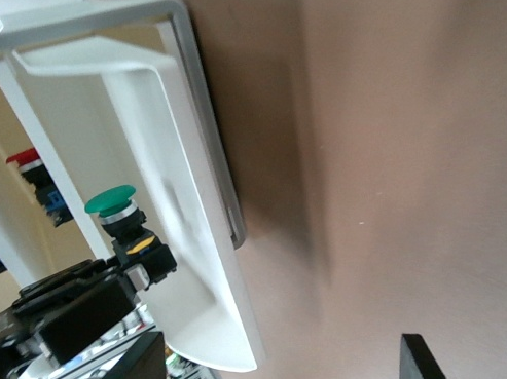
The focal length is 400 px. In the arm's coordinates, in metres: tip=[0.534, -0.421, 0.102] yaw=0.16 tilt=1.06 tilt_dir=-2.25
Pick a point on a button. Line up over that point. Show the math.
Button: pixel (120, 223)
Where the gripper would land: (449, 238)
Offset right in the picture ~ -0.224 m
Offset up in the picture ~ -0.078 m, after correcting for the viewing angle (in raw pixels, the point is above the landing spot)
Picture right, in the arm's axes = (cos(yaw), sin(yaw)) = (cos(0.16), sin(0.16)) = (0.987, 0.159)
Picture up, in the arm's axes = (-sin(yaw), cos(yaw)) = (-0.159, 0.987)
Move = offset right * picture right + offset up * picture up = -0.224 * (0.987, 0.159) + (-0.078) * (-0.159, 0.987) = (-0.209, -0.113) m
Target = tip + move = (0.534, -0.421) + (-0.209, -0.113) = (0.325, -0.534) m
Length of the move = sqrt((-0.209)**2 + (-0.113)**2) = 0.238 m
Lined up before moving (within 0.02 m)? 0.238 >= 0.02, so no
